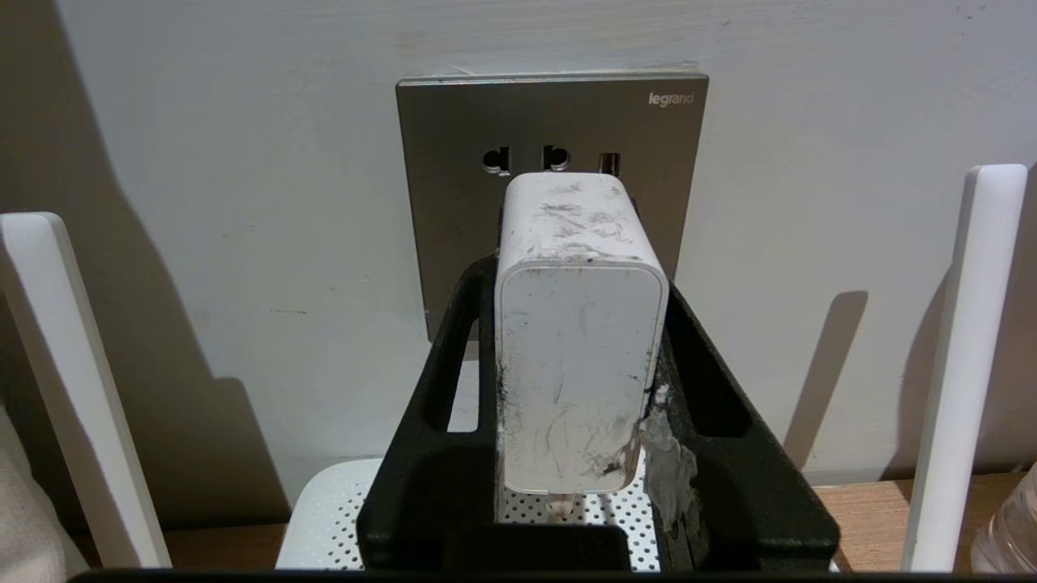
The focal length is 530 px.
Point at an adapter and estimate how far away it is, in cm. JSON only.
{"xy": [577, 341], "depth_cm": 9.5}
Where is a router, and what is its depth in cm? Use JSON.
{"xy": [325, 519], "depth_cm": 20.8}
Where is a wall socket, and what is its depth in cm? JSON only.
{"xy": [454, 163], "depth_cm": 15.6}
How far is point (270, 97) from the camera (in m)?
0.152
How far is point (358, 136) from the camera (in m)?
0.159
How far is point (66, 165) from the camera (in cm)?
15.8
